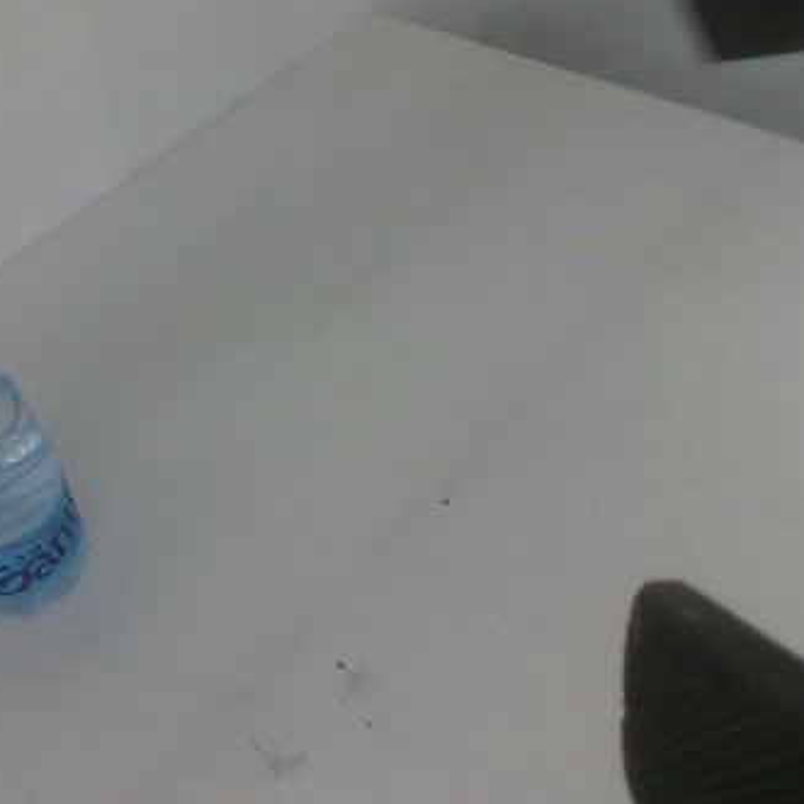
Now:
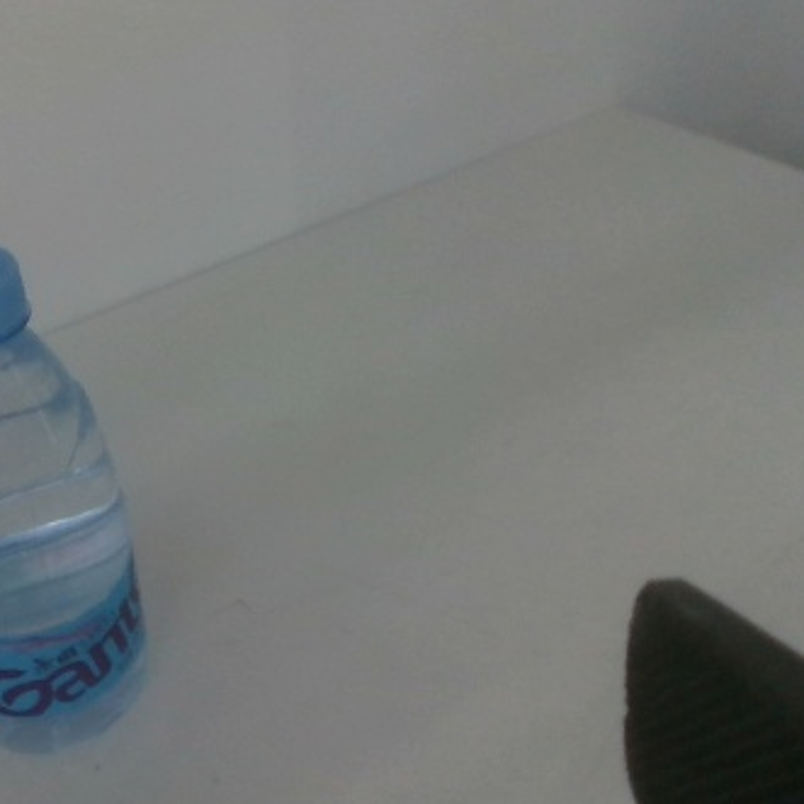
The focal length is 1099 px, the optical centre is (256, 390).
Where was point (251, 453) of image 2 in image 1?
[130, 371]
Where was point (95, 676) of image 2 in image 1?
[57, 558]
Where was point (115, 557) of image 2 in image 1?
[53, 477]
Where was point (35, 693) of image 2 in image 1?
[19, 578]
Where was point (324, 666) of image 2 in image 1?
[209, 516]
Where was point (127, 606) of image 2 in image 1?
[68, 509]
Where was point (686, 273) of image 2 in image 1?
[436, 161]
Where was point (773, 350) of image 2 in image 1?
[499, 217]
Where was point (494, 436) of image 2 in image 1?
[306, 324]
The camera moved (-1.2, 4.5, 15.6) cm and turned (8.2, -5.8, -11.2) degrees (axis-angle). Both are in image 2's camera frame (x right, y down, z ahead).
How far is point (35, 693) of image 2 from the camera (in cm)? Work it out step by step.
Same point in image 1: (19, 578)
Lens distortion: small
Without the rotation = (19, 578) rotated by (-8.2, 5.8, 11.2) degrees = (79, 699)
Parallax in x = 79 − 35 = 44 px
Pixels from centre = 79 − 256 = -177 px
Depth = (focal length × move right − pixels from centre × move ahead) ÷ parallax = (1099 × (-1.2) − (-177) × 15.6) ÷ 44 = (-1318.8 − (-2761.2)) ÷ 44 = 1442.4 ÷ 44 = 32.8 cm
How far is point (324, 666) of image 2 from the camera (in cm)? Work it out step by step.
Same point in image 1: (209, 516)
Lens distortion: small
Without the rotation = (209, 516) rotated by (-8.2, 5.8, 11.2) degrees = (280, 677)
Parallax in x = 280 − 324 = -44 px
Pixels from centre = 280 − 256 = 24 px
Depth = (focal length × move right − pixels from centre × move ahead) ÷ parallax = (1099 × (-1.2) − 24 × 15.6) ÷ (-44) = (-1318.8 − 374.4) ÷ (-44) = -1693.2 ÷ (-44) = 38.5 cm
